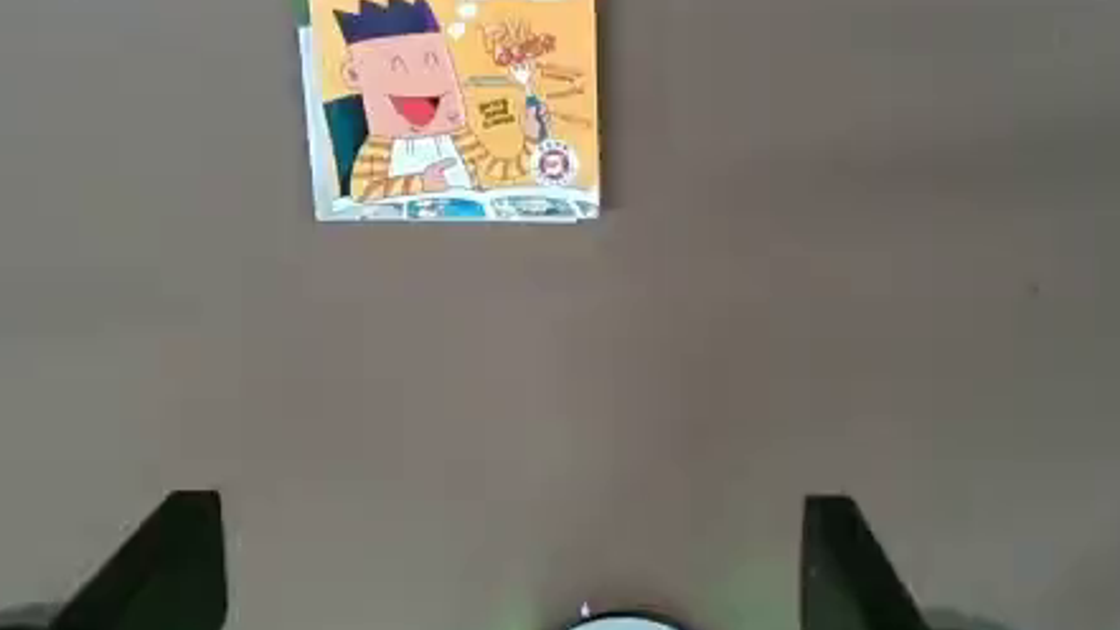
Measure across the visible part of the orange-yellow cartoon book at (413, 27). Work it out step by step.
True size: about 18.4 cm
Endpoints: (297, 31), (594, 23)
Size in the image = sqrt((594 - 297)^2 + (31 - 23)^2) = 297 px
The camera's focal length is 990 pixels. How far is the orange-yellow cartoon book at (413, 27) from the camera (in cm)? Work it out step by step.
Depth = focal length * true size / size in the image = 990 * 18.4 / 297 = 61.3 cm
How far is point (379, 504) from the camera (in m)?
0.728
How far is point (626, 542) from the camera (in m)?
0.726
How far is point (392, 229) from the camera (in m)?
0.666
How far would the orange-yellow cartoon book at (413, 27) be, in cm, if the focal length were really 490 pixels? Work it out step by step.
Depth = focal length * true size / size in the image = 490 * 18.4 / 297 = 30.4 cm
